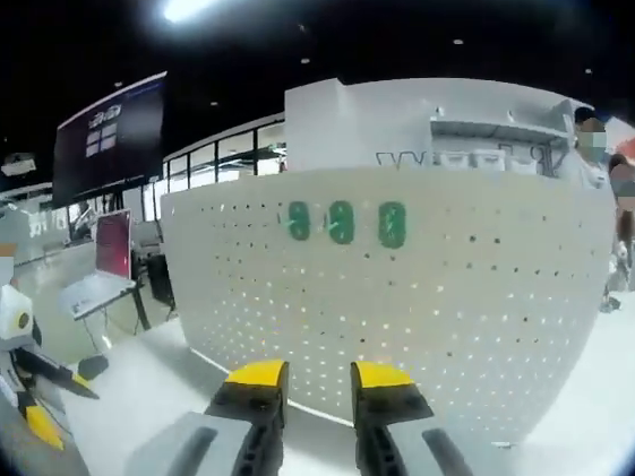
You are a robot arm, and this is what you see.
What is the true 3D distance from the white partition wall at (346, 113) to the spot at pixel (392, 254)?
A) 5343 millimeters B) 1450 millimeters C) 755 millimeters D) 2783 millimeters
=> D
What is the true 3D distance from the spot at pixel (162, 310) to the spot at pixel (382, 317)?
A) 365 millimeters B) 705 millimeters C) 2626 millimeters D) 1361 millimeters
=> C
What is the true 3D distance from the spot at pixel (234, 200) to the spot at pixel (396, 254)?
A) 218 millimeters B) 118 millimeters
=> A
What is the true 3D distance from the spot at pixel (495, 292) to the spot at pixel (152, 391)?
A) 304 millimeters B) 574 millimeters
=> B
Which has the lower depth value, the spot at pixel (382, 317) or the white partition wall at (346, 113)?
A) the white partition wall at (346, 113) B) the spot at pixel (382, 317)
=> B
Which sits closer to the camera, the spot at pixel (396, 254) or the spot at pixel (152, 391), in this frame?
A) the spot at pixel (152, 391) B) the spot at pixel (396, 254)
=> B
